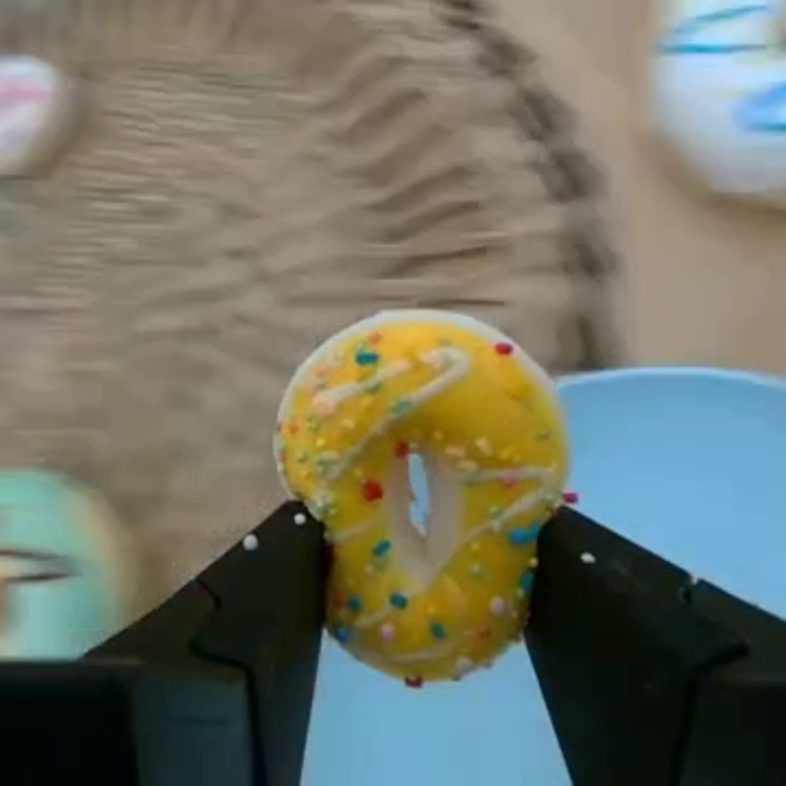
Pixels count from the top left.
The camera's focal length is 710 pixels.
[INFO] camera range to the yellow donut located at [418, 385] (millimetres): 88
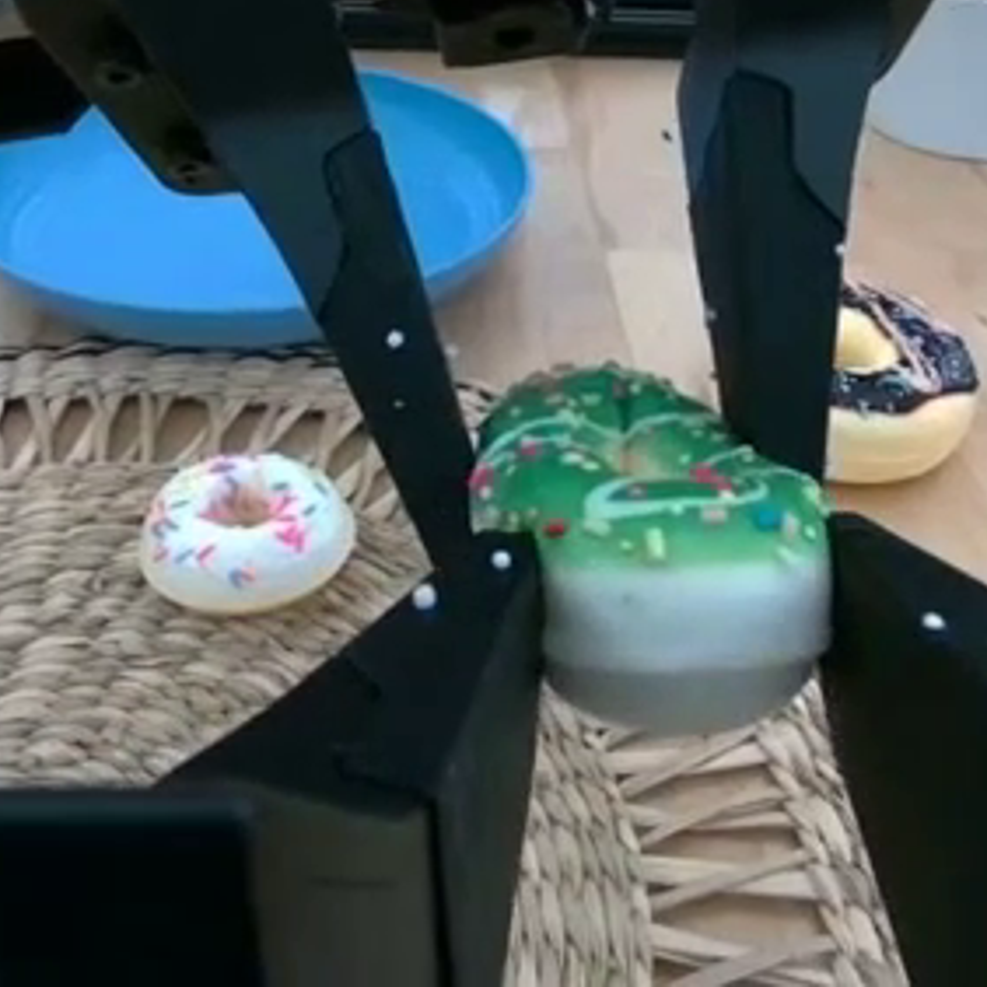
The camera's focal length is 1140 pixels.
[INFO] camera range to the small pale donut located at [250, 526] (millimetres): 258
